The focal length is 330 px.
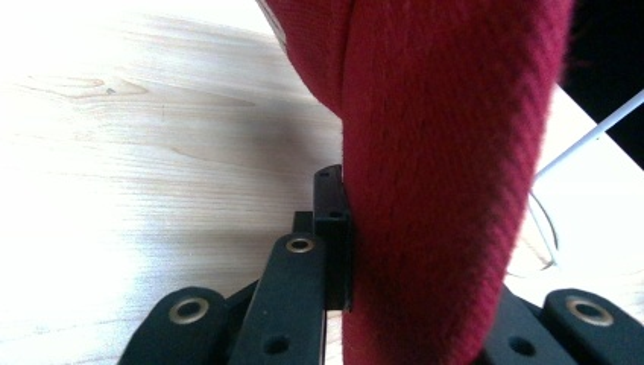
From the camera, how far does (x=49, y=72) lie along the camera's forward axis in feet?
0.633

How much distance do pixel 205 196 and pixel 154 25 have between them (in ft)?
0.544

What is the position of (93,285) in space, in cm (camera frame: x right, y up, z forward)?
(-9.6, -4.4, 13.7)

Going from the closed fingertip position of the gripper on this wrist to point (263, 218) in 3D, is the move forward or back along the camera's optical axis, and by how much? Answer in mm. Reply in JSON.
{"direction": "forward", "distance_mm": 76}

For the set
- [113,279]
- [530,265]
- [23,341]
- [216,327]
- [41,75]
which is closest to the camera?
[216,327]

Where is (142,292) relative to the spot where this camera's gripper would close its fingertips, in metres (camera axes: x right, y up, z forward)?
(-0.089, -0.042, 0.030)

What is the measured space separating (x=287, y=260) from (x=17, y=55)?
0.228 m

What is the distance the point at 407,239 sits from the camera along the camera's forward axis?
0.061 metres

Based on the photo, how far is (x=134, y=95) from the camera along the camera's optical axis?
0.207 metres

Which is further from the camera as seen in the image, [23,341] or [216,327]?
[23,341]

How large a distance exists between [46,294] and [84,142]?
0.267 ft

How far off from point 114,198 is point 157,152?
0.119 feet

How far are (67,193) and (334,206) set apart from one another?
140 mm

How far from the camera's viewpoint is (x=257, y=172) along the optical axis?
20.6 cm

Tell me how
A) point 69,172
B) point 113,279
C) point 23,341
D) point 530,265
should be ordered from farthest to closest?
1. point 530,265
2. point 69,172
3. point 113,279
4. point 23,341

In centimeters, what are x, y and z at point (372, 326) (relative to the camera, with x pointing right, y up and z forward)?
(1.3, -3.4, 7.8)

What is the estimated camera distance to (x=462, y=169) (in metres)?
0.048

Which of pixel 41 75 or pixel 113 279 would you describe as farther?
pixel 41 75

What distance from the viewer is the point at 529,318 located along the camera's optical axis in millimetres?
58

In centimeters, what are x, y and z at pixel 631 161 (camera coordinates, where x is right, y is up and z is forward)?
(46.7, 3.0, 49.1)

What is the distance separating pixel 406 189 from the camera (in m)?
0.060

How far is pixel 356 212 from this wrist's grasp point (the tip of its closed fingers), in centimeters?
2.9

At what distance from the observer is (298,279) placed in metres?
0.065

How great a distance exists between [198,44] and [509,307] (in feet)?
0.906

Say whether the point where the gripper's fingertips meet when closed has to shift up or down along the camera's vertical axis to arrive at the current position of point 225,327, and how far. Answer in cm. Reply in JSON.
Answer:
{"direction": "down", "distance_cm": 1.9}

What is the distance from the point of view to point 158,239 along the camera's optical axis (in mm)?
159
